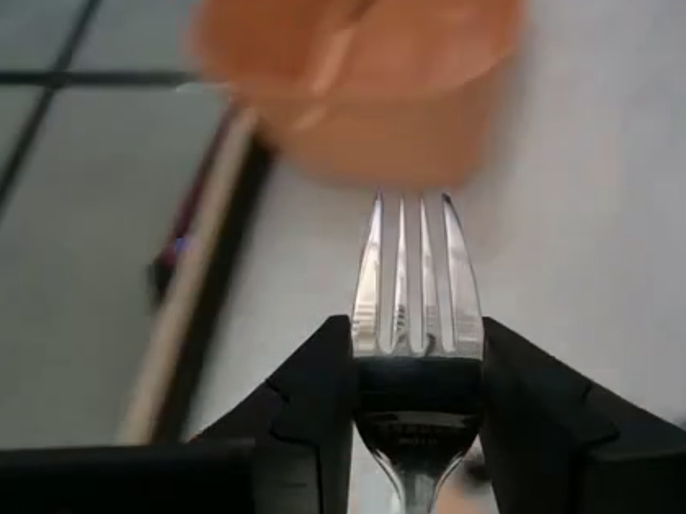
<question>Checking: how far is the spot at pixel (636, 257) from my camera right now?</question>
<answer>~31 centimeters</answer>
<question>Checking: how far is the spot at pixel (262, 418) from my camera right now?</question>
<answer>~7 centimeters</answer>
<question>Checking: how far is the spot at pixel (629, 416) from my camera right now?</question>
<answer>~6 centimeters</answer>
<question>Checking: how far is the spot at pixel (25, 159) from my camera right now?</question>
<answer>~158 centimeters</answer>
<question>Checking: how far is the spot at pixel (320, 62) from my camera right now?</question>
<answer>~43 centimeters</answer>
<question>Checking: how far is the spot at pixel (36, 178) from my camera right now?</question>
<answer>~153 centimeters</answer>
